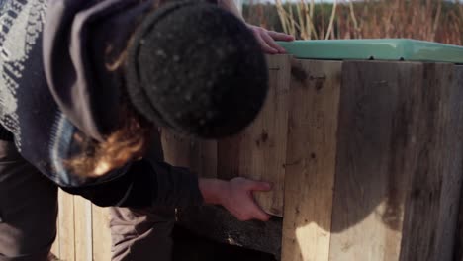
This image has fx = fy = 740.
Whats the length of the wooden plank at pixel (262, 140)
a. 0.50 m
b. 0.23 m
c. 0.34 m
c
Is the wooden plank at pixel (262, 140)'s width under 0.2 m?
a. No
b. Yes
b
